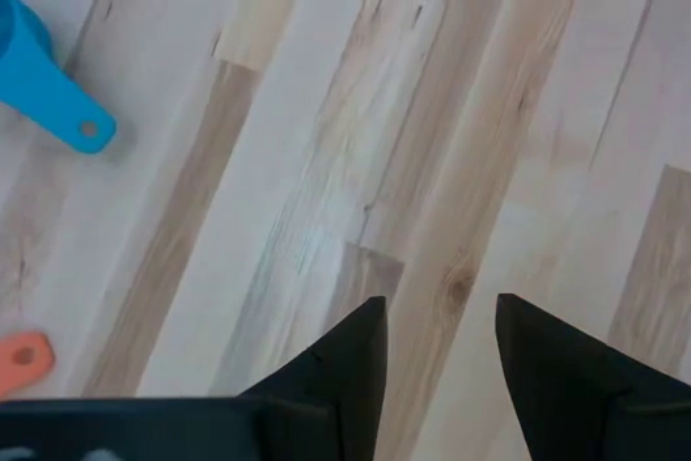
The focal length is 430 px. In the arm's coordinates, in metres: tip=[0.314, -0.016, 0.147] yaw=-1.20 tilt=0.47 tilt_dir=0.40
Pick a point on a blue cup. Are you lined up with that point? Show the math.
Blue cup: at (24, 80)
Where the gripper would land: (422, 302)
Gap right in the picture ≈ -0.235 m
Gap up in the picture ≈ 0.130 m
Picture right, in the arm's axes = (cos(yaw), sin(yaw)) = (cos(-1.20), sin(-1.20)) = (0.362, -0.932)
Picture up, in the arm's axes = (-sin(yaw), cos(yaw)) = (0.932, 0.362)
Move = gap right · picture right + gap up · picture up = -0.235 · (0.362, -0.932) + 0.130 · (0.932, 0.362) = (0.036, 0.266) m
New position = tip + move = (0.314, -0.016) + (0.036, 0.266) = (0.350, 0.250) m
Distance to move = √(0.036² + 0.266²) = 0.268 m
Lined up (within 0.02 m)? 0.268 ≥ 0.02, so no
